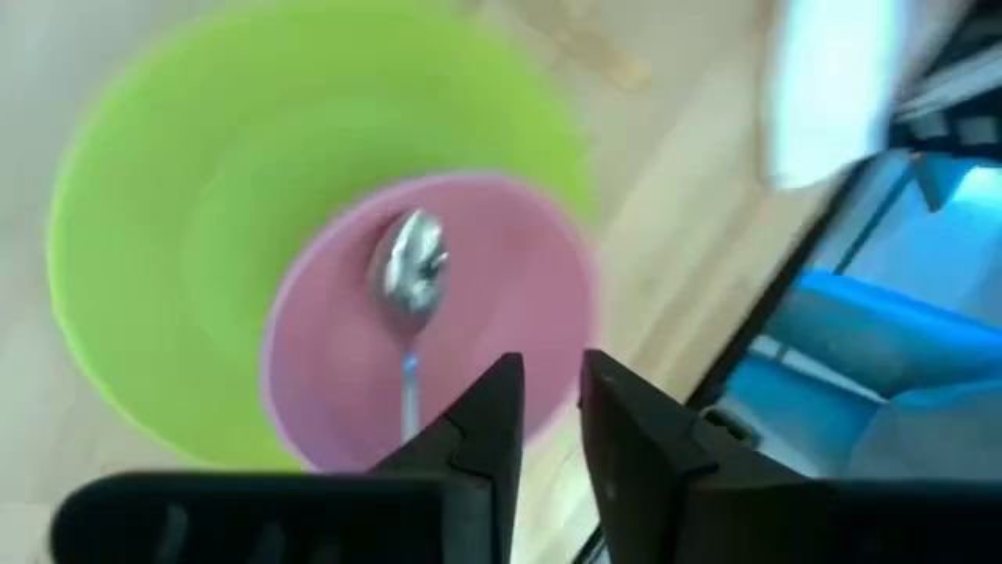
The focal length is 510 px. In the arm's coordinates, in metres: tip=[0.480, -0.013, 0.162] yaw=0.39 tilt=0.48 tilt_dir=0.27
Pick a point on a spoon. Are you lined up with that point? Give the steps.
Spoon: at (412, 260)
Going straight down, the gripper lands at: (380, 217)
Offset right in the image ≈ 0.014 m
Offset up in the image ≈ -0.024 m
Image right, in the arm's axes = (cos(yaw), sin(yaw)) = (cos(0.39), sin(0.39)) = (0.925, 0.380)
Image up, in the arm's axes = (-sin(yaw), cos(yaw)) = (-0.380, 0.925)
Move = offset right · image right + offset up · image up = 0.014 · (0.925, 0.380) + (-0.024) · (-0.380, 0.925) = (0.022, -0.017) m
New position = tip + move = (0.480, -0.013) + (0.022, -0.017) = (0.502, -0.030) m
Distance to move = √(0.022² + (-0.017)²) = 0.028 m
Lined up (within 0.02 m)? 0.028 ≥ 0.02, so no
